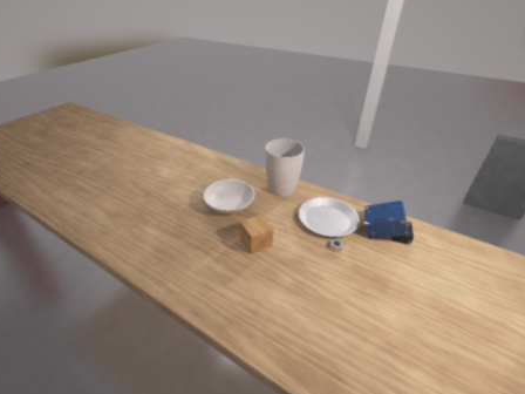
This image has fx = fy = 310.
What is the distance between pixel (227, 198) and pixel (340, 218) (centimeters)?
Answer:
About 29.5cm.
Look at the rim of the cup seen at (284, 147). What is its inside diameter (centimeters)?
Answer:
About 9.6cm.
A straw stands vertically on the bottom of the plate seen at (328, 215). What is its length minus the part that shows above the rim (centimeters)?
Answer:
About 1.2cm.
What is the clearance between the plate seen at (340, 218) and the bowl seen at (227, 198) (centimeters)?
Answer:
About 11.7cm.
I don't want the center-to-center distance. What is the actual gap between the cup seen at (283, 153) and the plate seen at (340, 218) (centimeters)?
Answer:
About 5.4cm.
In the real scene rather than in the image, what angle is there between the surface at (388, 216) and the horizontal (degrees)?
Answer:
About 25 degrees.
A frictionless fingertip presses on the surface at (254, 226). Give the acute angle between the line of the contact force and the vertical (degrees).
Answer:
About 0 degrees.
